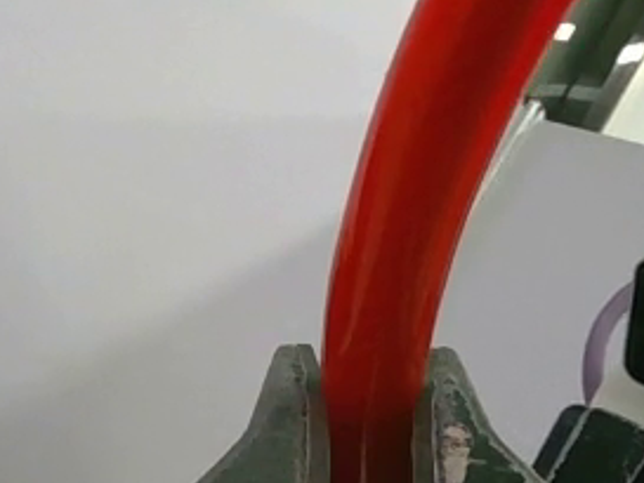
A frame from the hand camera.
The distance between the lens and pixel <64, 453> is 91cm.
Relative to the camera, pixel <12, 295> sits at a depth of 83cm.
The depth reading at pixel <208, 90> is 91cm.
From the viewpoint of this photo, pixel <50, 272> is 85cm away.
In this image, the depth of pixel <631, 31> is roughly 162cm.
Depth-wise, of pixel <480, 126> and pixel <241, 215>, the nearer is pixel <480, 126>.
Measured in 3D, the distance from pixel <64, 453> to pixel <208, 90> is 34cm.
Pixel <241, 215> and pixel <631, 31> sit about 92cm from each other.
